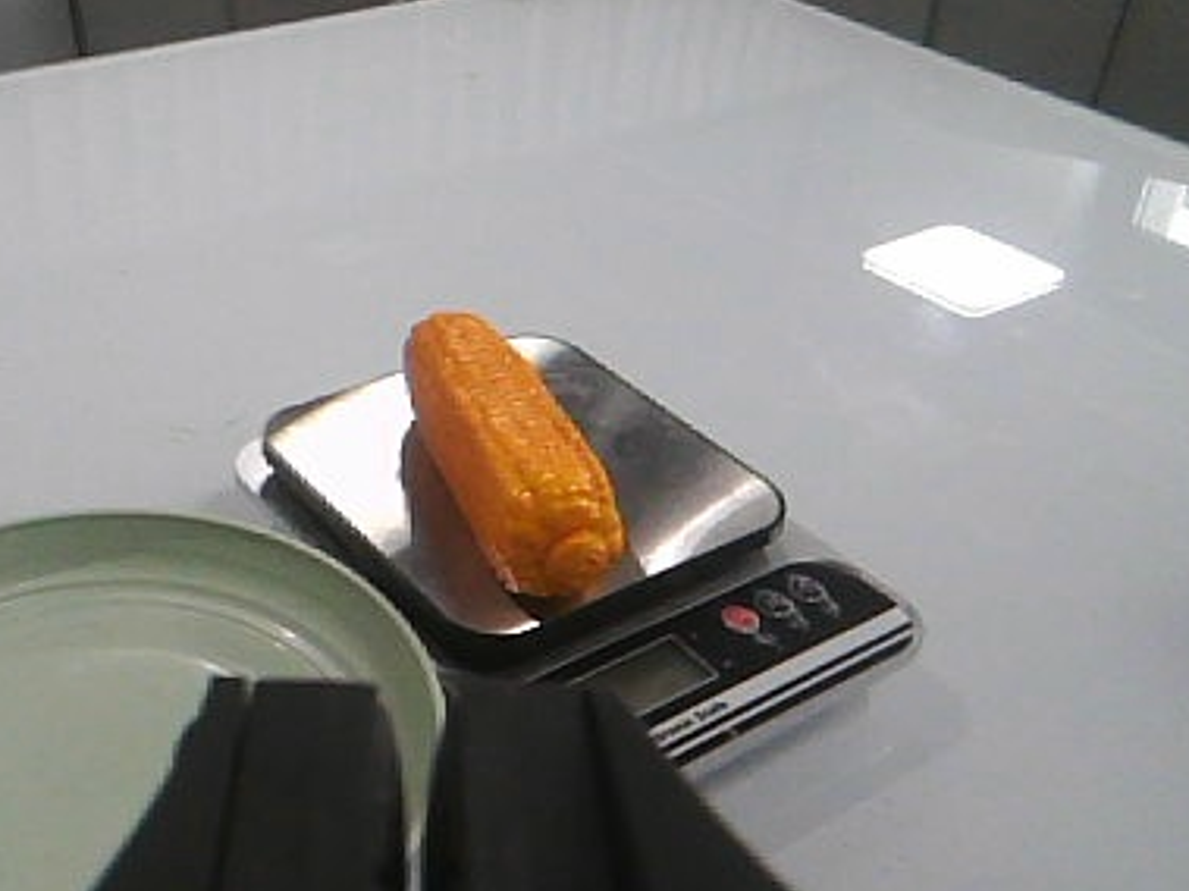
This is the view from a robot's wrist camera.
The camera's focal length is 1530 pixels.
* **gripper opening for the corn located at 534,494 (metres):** 0.042
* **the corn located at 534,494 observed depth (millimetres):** 437
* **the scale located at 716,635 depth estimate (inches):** 18.5
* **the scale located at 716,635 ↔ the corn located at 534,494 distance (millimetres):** 79
